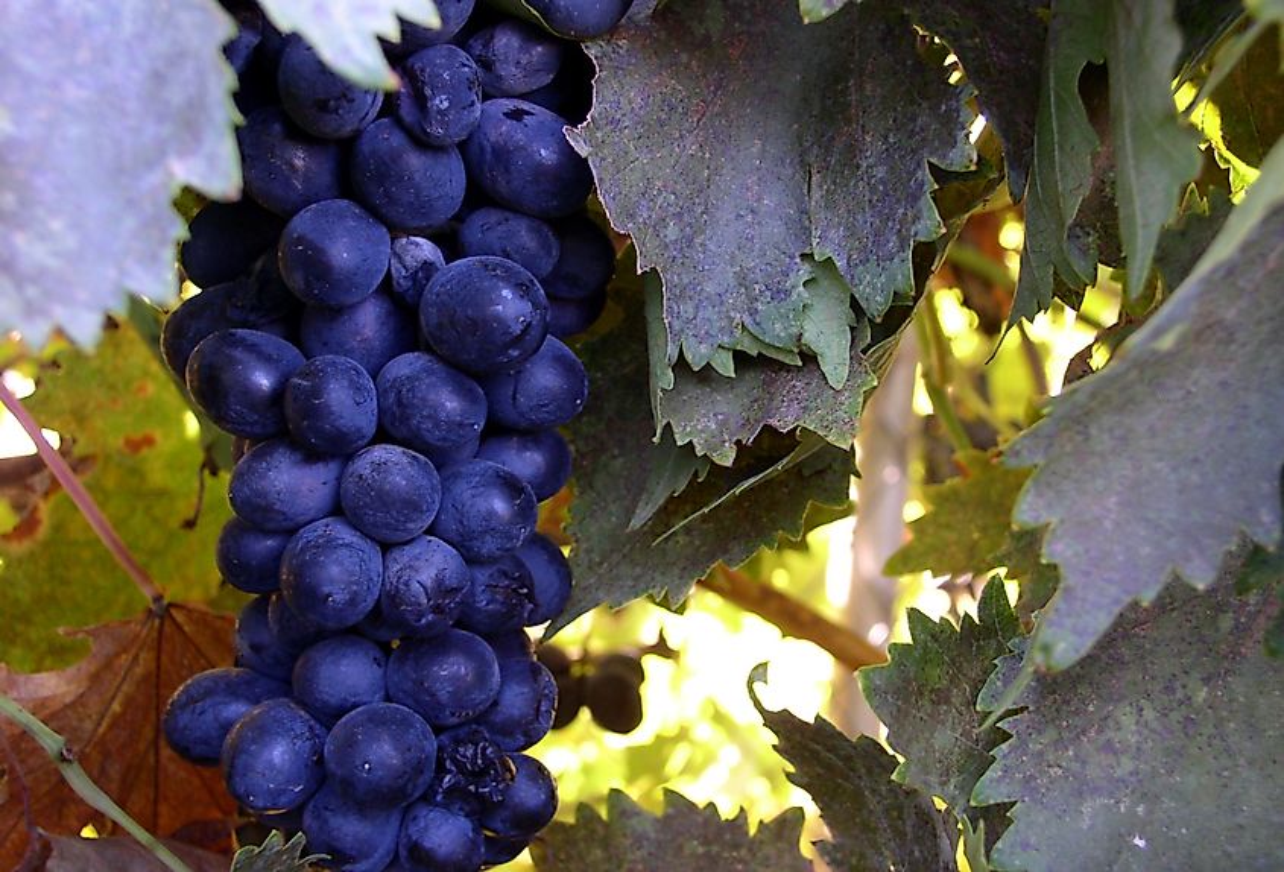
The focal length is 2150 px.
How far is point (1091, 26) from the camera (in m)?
0.306
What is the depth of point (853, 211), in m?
0.325
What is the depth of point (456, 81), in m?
0.307
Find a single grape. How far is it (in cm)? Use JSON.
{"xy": [526, 160], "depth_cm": 31.4}
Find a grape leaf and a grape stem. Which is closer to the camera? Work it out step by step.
Grape leaf: pixel (681, 517), depth ≈ 35.3 cm
Grape stem: pixel (793, 617), depth ≈ 47.7 cm
Comparison: 35.3 < 47.7
Answer: grape leaf
